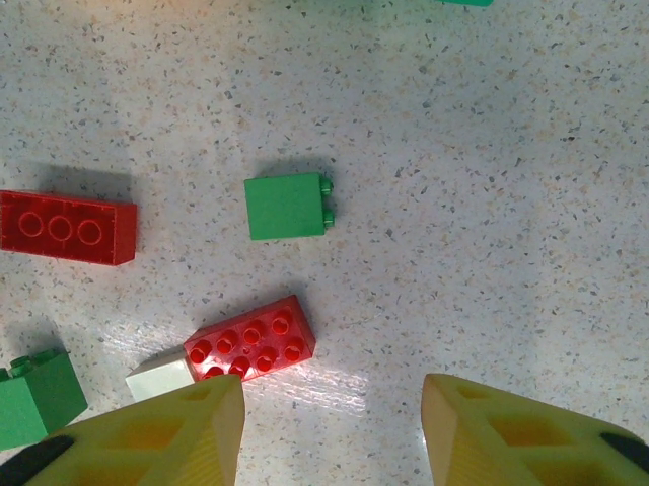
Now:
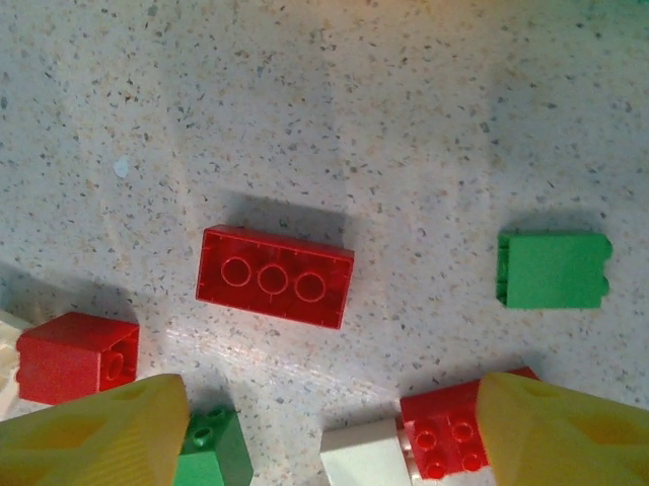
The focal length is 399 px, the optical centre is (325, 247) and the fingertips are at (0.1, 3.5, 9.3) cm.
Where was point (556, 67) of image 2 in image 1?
[276, 42]
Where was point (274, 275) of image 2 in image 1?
[61, 225]
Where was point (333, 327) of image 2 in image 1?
[109, 264]
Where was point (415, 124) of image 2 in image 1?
[174, 96]
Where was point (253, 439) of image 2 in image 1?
[83, 376]
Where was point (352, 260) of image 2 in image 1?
[127, 210]
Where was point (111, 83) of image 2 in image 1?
out of view
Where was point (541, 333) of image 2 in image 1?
[300, 264]
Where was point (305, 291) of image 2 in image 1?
[86, 236]
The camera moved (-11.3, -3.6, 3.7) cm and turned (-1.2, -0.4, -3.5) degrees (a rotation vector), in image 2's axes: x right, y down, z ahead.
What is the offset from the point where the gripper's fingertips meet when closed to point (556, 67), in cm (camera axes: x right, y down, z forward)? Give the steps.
Match in image 1: (276, 42)
Lens distortion: small
Corrected for the turn = (276, 42) rotated by (1.2, 0.4, 3.5) degrees = (291, 29)
Parallax in x = 291 - 556 = -265 px
Pixels from centre = 291 - 325 = -34 px
Depth = (focal length * move right - pixels from centre * move ahead) / parallax = (399 * (-11.3) - (-34) * 3.7) / (-265) = (-4508.7 - (-125.8)) / (-265) = -4382.9 / (-265) = 16.5 cm
Right of the camera ≈ 9.7 cm
Down from the camera ≈ -7.6 cm
Offset = (right, down, depth) - fingertips = (9.7, -7.6, 16.5) - (0.1, 3.5, 9.3) = (9.6, -11.1, 7.2) cm
Between the fingers? no
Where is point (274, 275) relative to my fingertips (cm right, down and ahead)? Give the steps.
Match in image 1: (61, 225)
Lens distortion: small
Corrected for the turn = (61, 225) rotated by (1.2, 0.4, 3.5) degrees = (67, 201)
Parallax in x = 67 - 274 = -207 px
Pixels from centre = 67 - 325 = -258 px
Depth = (focal length * move right - pixels from centre * move ahead) / parallax = (399 * (-11.3) - (-258) * 3.7) / (-207) = (-4508.7 - (-954.6)) / (-207) = -3554.1 / (-207) = 17.2 cm
Right of the camera = (x - centre x) * depth / focal length = (274 - 325) * 17.2 / 399 = -2.2 cm
Down from the camera = (y - centre y) * depth / focal length = (275 - 247) * 17.2 / 399 = 1.2 cm
Offset = (right, down, depth) - fingertips = (-2.2, 1.2, 17.2) - (0.1, 3.5, 9.3) = (-2.3, -2.3, 7.9) cm
Between the fingers? no
